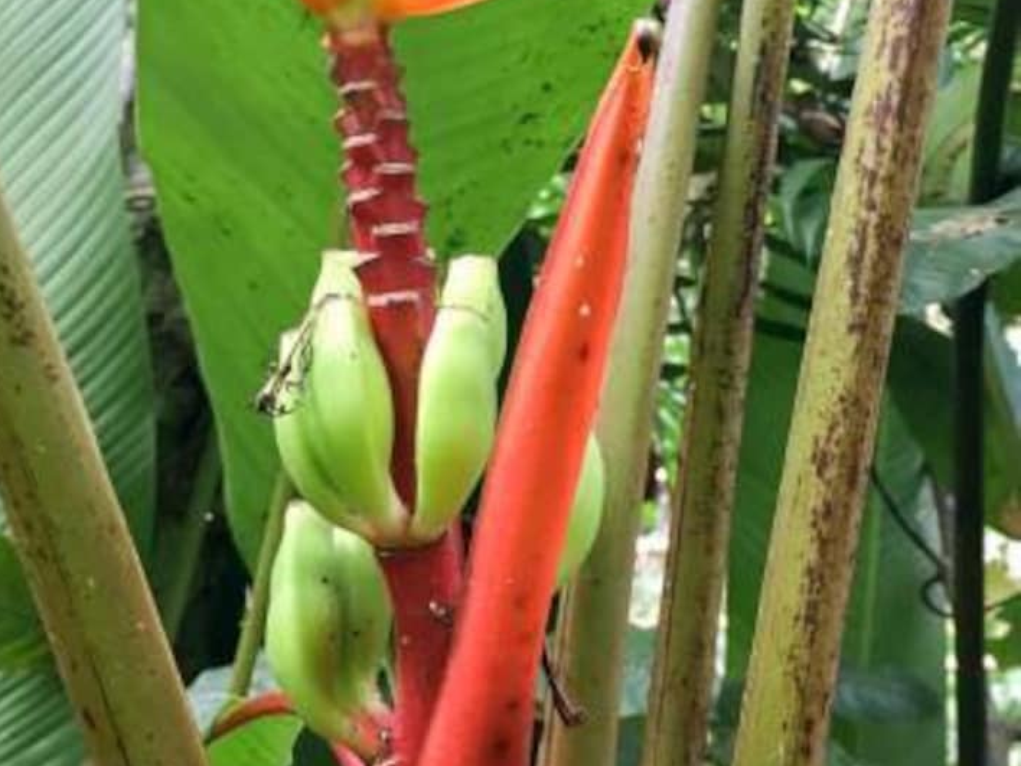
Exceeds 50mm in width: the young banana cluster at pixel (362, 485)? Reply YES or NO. YES
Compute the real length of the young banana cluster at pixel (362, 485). 117mm
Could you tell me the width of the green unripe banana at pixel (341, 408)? 28mm
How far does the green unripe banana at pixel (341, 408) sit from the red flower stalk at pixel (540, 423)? 49mm
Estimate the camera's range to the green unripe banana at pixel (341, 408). 678mm
